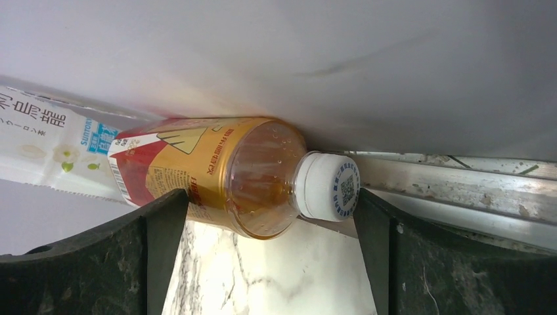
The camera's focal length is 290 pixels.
Would the white cap at (328, 177) have to shift right in the image to move horizontally toward the yellow-orange bottle at (244, 167)?
No
Does moving the yellow-orange bottle at (244, 167) a short way to the left in the image take it farther from the white cap at (328, 177)?
Yes
